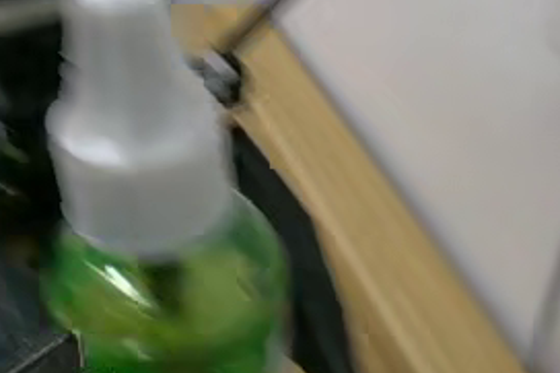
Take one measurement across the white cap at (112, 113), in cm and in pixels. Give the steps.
Actual size: about 2.5 cm
Edges: (47, 128), (206, 93)
Apparent size = sqrt((206 - 47)^2 + (128 - 93)^2) = 163 px
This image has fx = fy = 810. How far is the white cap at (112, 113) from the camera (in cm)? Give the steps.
Depth = focal length * actual size / apparent size = 810 * 2.5 / 163 = 12.4 cm
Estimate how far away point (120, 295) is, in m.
0.133
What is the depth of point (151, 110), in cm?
11.5
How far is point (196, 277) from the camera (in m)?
0.132
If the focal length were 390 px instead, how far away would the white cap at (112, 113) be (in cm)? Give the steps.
Depth = focal length * actual size / apparent size = 390 * 2.5 / 163 = 6.0 cm
